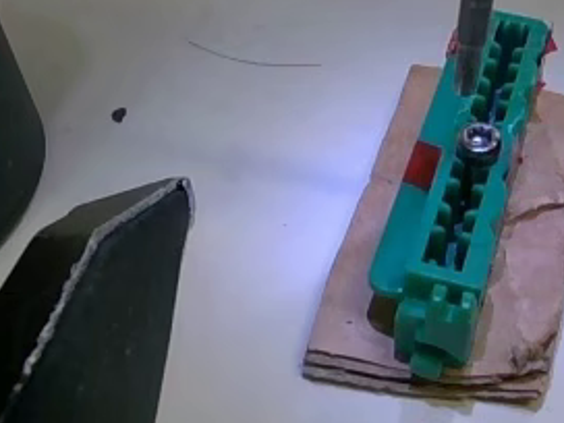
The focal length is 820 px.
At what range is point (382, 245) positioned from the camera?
9.3 centimetres

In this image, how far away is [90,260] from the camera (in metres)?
0.078

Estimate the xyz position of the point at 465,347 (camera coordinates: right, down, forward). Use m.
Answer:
(0.020, 0.014, 0.087)

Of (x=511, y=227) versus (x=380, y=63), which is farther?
(x=380, y=63)

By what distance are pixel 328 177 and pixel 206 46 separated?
0.033m

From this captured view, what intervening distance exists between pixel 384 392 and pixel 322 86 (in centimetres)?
5.0

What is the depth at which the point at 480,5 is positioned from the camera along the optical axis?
8.4cm

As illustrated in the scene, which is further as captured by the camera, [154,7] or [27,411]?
[154,7]

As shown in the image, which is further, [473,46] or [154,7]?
[154,7]

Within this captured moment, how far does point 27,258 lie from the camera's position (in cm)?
8.1

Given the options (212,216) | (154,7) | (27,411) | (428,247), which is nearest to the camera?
(27,411)

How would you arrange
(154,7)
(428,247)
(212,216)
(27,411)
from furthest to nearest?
(154,7), (212,216), (428,247), (27,411)

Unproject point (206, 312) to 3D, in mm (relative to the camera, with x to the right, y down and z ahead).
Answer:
(-9, 12, 102)

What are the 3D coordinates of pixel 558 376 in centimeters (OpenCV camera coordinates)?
(3.2, 1.9, 9.3)

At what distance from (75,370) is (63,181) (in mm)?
48

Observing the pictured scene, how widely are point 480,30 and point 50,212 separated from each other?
0.061 meters

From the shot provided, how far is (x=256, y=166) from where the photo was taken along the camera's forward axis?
0.378ft

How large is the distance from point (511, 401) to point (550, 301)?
13mm

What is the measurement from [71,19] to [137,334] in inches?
2.71

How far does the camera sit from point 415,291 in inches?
3.39

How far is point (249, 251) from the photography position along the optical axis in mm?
107

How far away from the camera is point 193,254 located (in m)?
0.107

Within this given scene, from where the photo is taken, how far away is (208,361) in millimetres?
98
